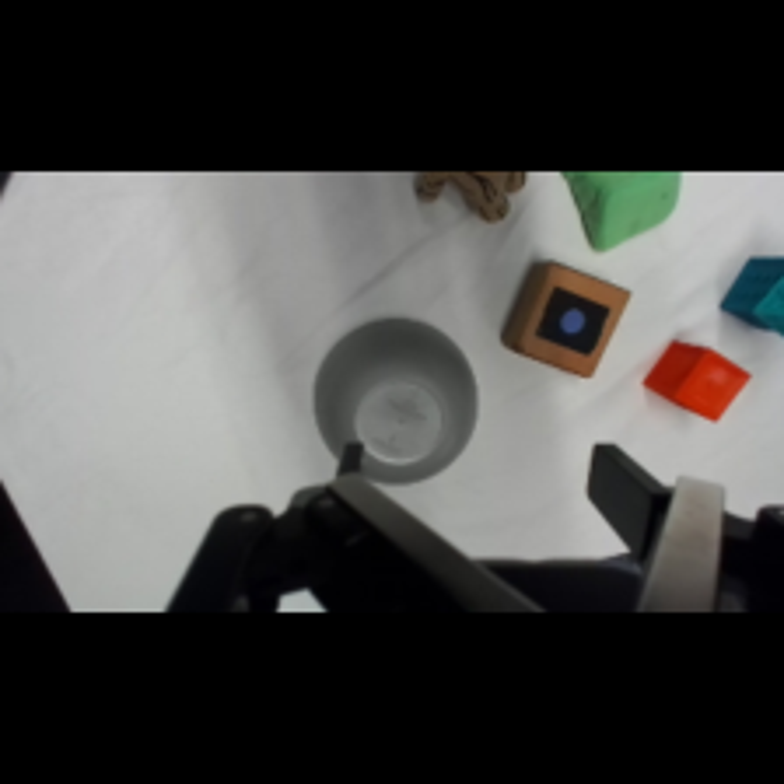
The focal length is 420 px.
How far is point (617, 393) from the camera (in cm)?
47.2
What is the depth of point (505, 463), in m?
0.48
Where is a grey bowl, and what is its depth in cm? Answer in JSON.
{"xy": [397, 386], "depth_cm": 38.3}
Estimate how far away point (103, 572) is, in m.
0.49
